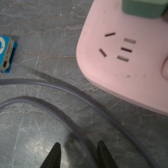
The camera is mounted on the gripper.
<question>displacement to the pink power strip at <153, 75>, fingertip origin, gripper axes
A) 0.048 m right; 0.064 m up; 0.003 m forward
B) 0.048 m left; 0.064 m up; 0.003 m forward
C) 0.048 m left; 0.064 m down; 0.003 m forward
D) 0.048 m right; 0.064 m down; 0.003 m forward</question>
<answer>A</answer>
